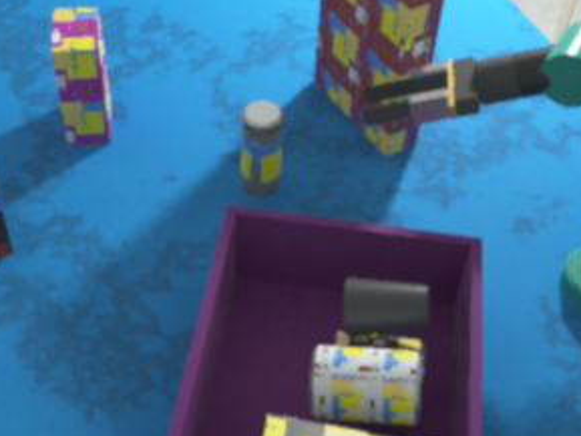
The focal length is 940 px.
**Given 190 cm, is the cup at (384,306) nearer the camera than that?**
Yes.

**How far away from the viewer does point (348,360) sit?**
94.2 cm.

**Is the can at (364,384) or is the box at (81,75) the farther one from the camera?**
The box.

